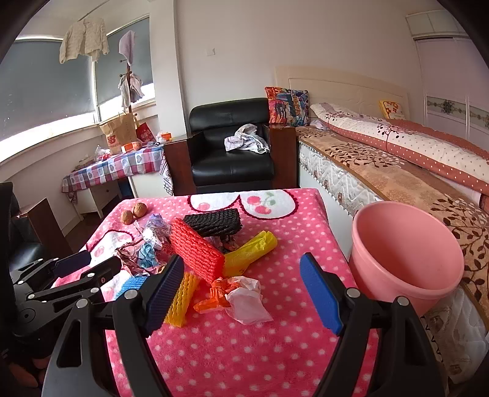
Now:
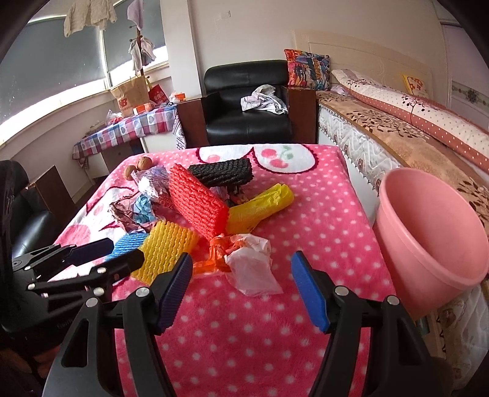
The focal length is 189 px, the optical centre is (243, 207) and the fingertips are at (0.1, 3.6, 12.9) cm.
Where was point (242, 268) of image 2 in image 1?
[240, 303]
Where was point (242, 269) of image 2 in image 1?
[240, 304]
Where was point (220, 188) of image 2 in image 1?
[214, 237]
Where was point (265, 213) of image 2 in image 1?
[253, 257]
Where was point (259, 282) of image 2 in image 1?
[254, 313]
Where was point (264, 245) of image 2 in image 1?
[255, 284]
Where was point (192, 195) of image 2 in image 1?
[193, 246]
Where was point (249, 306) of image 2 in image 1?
[246, 332]
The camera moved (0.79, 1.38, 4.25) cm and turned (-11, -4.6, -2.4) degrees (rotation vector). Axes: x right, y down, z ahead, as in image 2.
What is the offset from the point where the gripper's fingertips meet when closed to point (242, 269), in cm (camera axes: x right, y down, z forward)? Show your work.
Same point in image 1: (240, 304)
Lens distortion: too large to triangulate
Estimated depth ≈ 13.6 cm
Right of the camera ≈ 0.0 cm
Down from the camera ≈ 4.6 cm
Offset = (right, down, depth) − fingertips = (0.0, 4.6, 13.6) − (0.1, 3.6, 12.9) = (-0.1, 1.0, 0.7) cm
If I closed now, would that point be between the fingertips? maybe
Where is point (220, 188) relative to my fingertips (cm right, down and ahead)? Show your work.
Same point in image 1: (214, 237)
Lens distortion: too large to triangulate
Estimated depth ≈ 23.5 cm
Right of the camera = (x − centre x) × depth ÷ focal length = (220 − 243) × 23.5 ÷ 189 = -2.9 cm
Down from the camera = (y − centre y) × depth ÷ focal length = (188 − 207) × 23.5 ÷ 189 = -2.4 cm
Offset = (right, down, depth) − fingertips = (-2.9, -2.4, 23.5) − (0.1, 3.6, 12.9) = (-3.0, -6.0, 10.6) cm
If I closed now, would that point be between the fingertips? no
